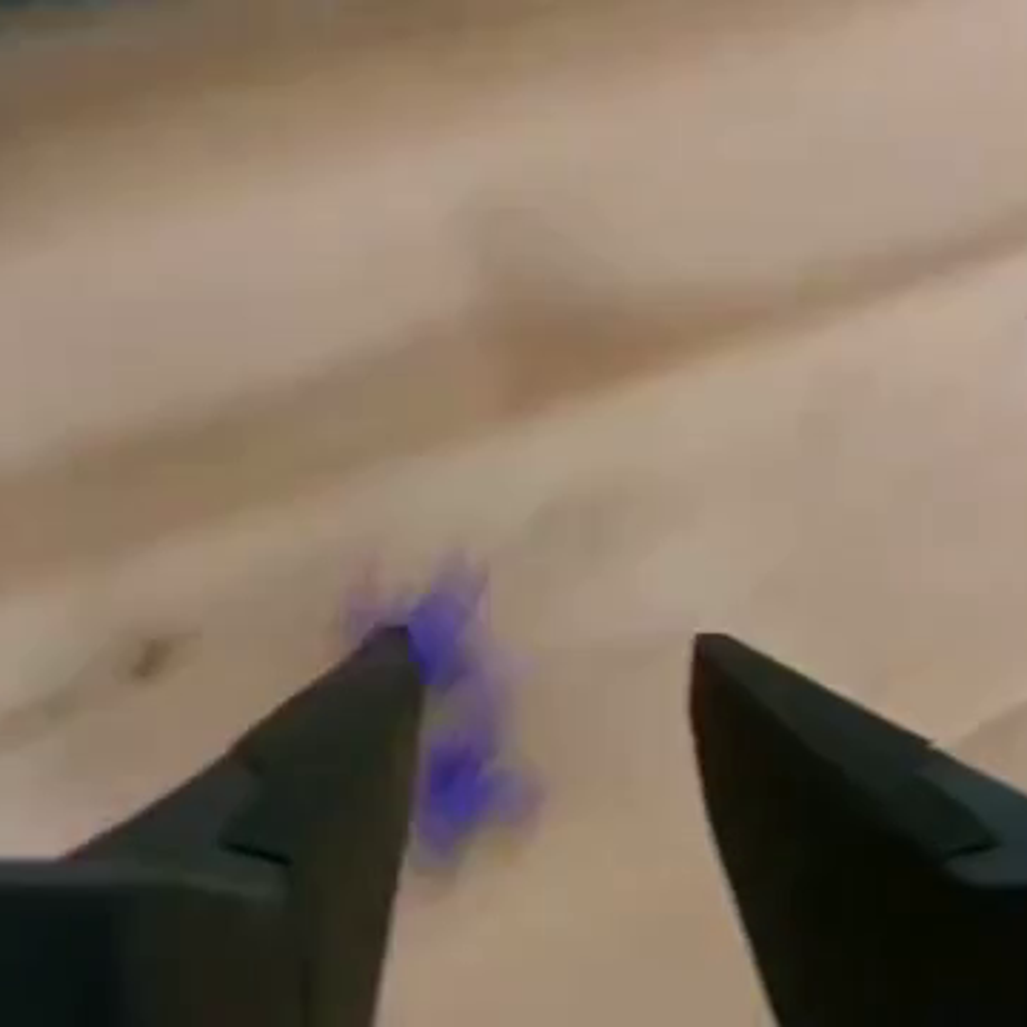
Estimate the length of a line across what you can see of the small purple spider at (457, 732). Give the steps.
Actual span ≈ 4.3 cm
Edges: (415, 599), (486, 825)
Span in the image = √((486 − 415)² + (825 − 599)²) = 237 px
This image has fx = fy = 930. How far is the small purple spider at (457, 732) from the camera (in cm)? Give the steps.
Depth = focal length × actual span / span in the image = 930 × 4.3 / 237 = 16.9 cm
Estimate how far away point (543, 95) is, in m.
0.179
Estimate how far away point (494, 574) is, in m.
0.170
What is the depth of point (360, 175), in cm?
17.0
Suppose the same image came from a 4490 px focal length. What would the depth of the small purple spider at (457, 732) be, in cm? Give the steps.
Depth = focal length × actual span / span in the image = 4490 × 4.3 / 237 = 81.5 cm
